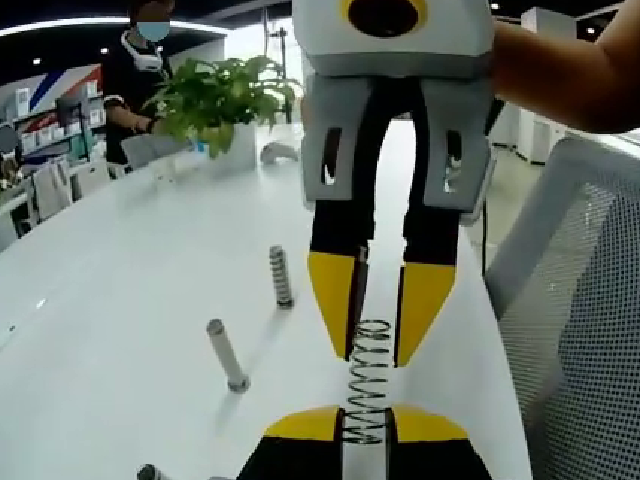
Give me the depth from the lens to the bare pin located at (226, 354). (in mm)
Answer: approx. 185 mm
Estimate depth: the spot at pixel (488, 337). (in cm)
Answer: approx. 21.5 cm
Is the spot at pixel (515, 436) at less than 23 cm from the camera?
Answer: yes
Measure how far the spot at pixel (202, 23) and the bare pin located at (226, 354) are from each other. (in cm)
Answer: approx. 606.7 cm
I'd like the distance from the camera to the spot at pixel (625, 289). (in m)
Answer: approx. 0.127 m
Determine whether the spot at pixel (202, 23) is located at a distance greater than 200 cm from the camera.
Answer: yes
